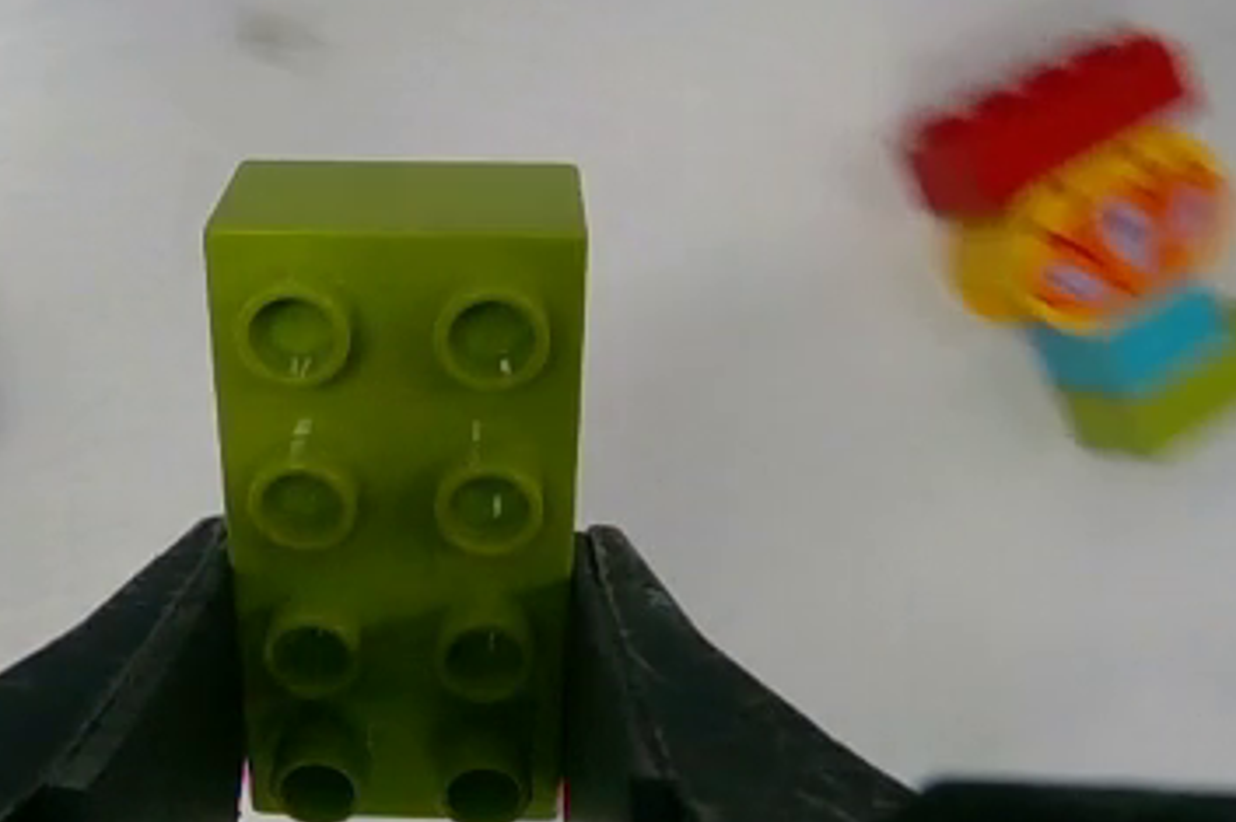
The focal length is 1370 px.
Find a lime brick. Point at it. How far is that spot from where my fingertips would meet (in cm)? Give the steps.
Where the fingertips would meet: pixel (393, 555), depth ≈ 14.9 cm
Lime brick: pixel (393, 299), depth ≈ 11.2 cm
Forward = object depth - fingertip depth = 11.2 - 14.9 = -3.7 cm
Right of the fingertips ≈ 0.1 cm
Down from the fingertips ≈ -2.5 cm
Distance = sqrt(forward^2 + right^2 + down^2) = sqrt((-3.7)^2 + 0.1^2 + (-2.5)^2) = 4.5 cm
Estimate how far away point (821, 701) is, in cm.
36.6
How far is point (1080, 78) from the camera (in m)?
0.330
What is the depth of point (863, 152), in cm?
35.1
